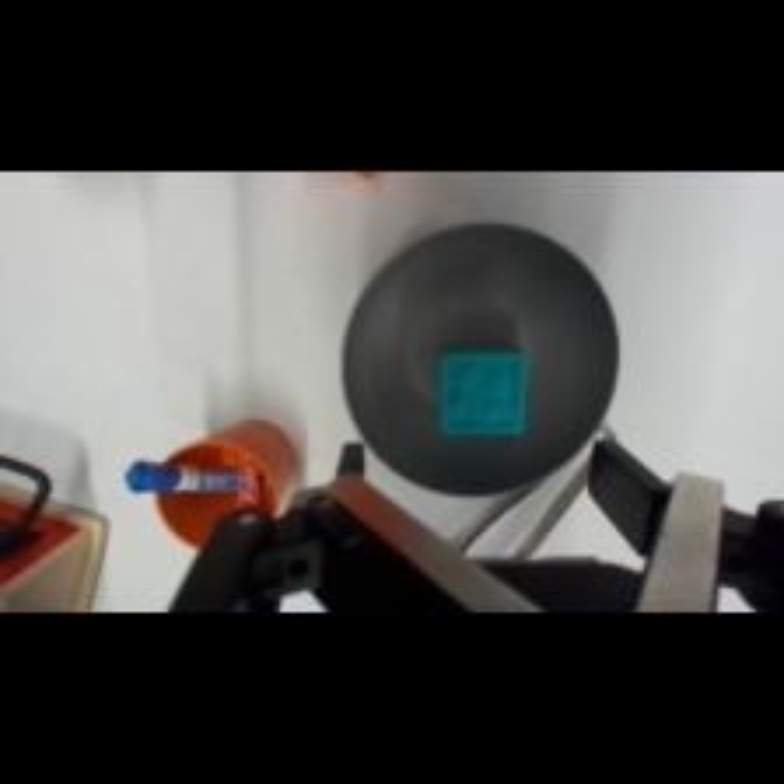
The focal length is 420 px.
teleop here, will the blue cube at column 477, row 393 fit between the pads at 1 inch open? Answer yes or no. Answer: no
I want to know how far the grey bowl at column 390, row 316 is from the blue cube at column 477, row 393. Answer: It's about 3 inches.
